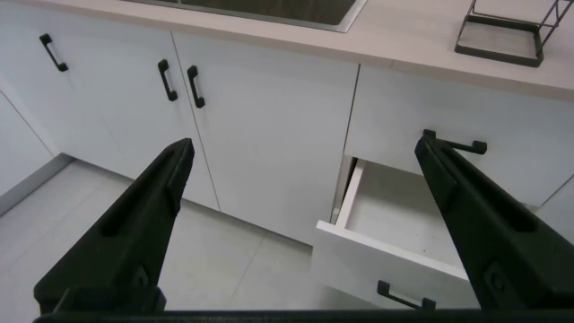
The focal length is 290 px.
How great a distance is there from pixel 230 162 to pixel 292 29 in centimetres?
39.2

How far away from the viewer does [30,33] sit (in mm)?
753

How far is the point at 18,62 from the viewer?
861 millimetres

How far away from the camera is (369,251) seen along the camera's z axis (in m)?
0.486

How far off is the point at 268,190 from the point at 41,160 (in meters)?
0.978

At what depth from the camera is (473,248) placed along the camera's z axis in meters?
0.090

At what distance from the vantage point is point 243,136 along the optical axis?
2.318 feet

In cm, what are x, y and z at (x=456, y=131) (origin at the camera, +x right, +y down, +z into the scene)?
(29.5, -5.7, 50.1)

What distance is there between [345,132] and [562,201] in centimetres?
40.1

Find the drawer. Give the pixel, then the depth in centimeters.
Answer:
(394, 211), 73.0 centimeters

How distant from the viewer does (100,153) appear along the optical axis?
1043mm

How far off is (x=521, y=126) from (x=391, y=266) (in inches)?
11.99

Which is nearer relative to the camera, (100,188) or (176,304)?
(176,304)

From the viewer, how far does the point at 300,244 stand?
3.313 ft

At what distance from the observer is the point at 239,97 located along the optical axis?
63.1cm

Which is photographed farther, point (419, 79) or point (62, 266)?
point (419, 79)

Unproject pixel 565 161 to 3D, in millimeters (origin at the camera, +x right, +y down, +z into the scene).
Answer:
(452, -5, 464)

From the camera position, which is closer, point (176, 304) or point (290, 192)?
point (290, 192)
